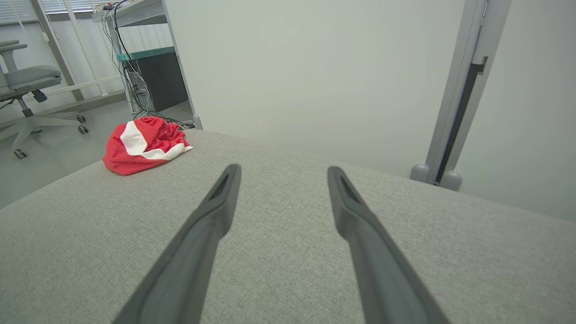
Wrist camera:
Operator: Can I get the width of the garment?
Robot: approx. 166 mm
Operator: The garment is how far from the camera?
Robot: approx. 425 mm
